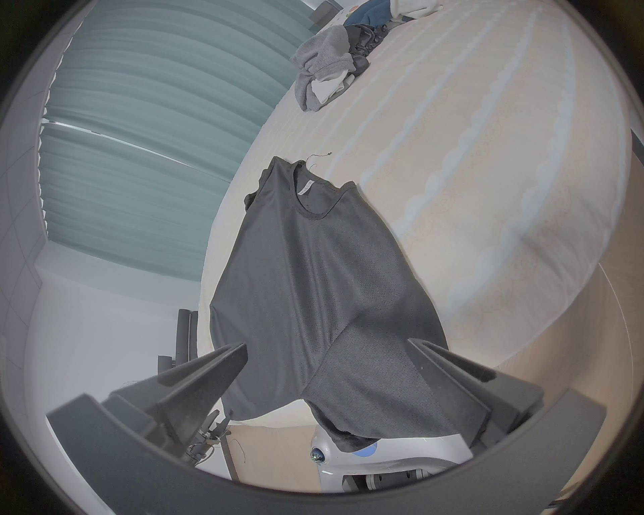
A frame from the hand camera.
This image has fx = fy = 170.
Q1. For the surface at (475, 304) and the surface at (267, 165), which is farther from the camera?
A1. the surface at (267, 165)

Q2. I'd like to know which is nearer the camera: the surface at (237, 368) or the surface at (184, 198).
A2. the surface at (237, 368)

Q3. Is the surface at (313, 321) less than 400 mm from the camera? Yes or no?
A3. yes

